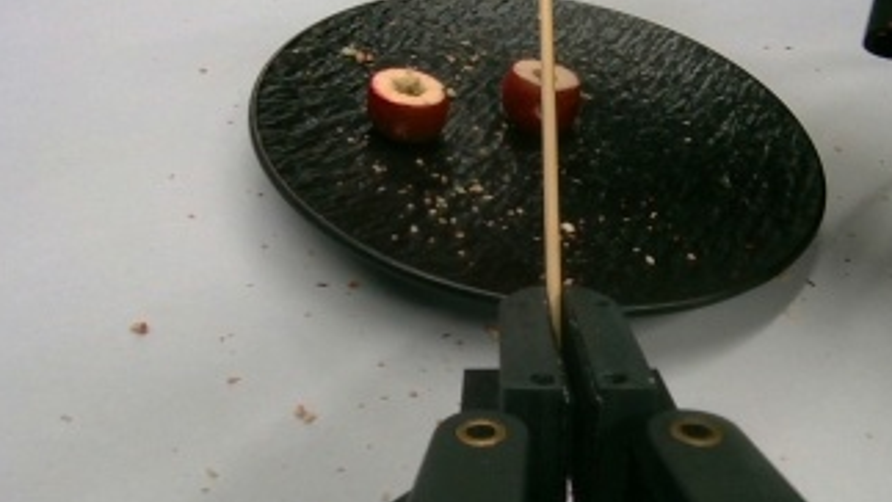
[request] How wide is the red cored fruit @ 407,103, so I know how far to open the claw? I need it in metres. Return JSON.
[reply] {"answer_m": 0.028}
